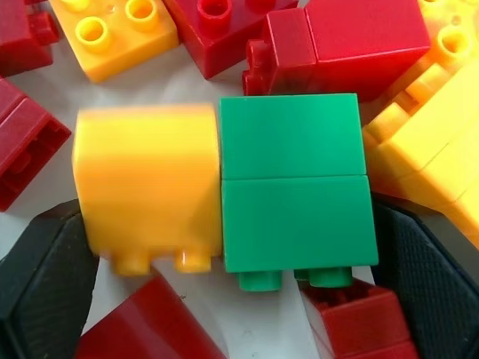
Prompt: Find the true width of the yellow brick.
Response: Approximately 1.2 inches

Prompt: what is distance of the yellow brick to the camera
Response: Approximately 3.1 inches

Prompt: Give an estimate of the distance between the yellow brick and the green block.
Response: Approximately 1.3 inches

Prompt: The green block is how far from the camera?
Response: Approximately 3.1 inches

